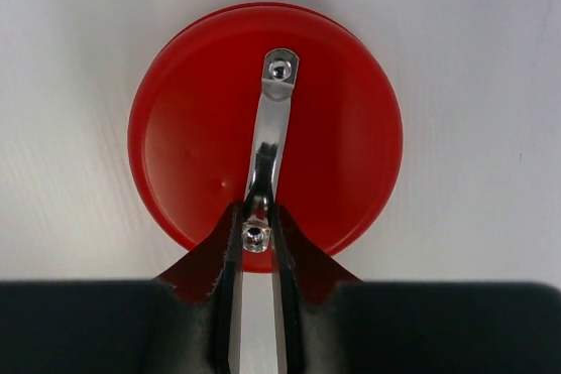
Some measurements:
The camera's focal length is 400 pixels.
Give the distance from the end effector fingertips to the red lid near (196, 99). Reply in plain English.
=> From the fingertips, the distance to the red lid near (196, 99) comes to 48 millimeters.
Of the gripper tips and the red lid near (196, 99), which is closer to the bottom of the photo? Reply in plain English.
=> The gripper tips are nearer the bottom of the photo than the red lid near (196, 99).
